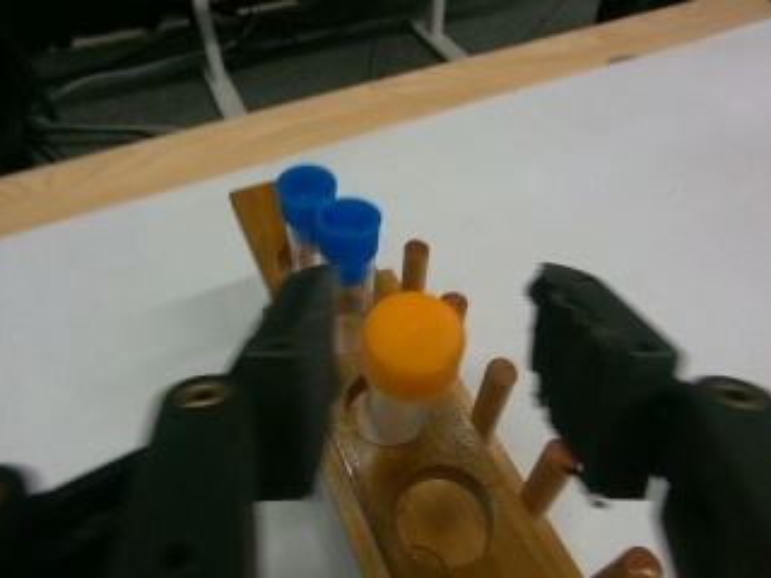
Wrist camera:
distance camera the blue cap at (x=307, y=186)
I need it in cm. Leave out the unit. 15
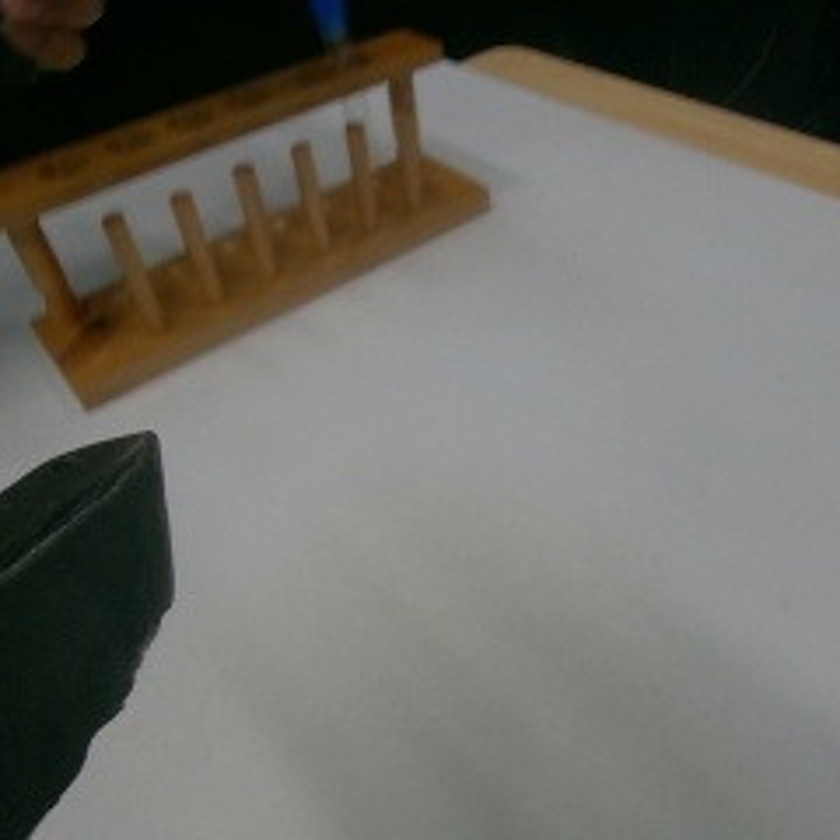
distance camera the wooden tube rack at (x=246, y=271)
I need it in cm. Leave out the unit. 38
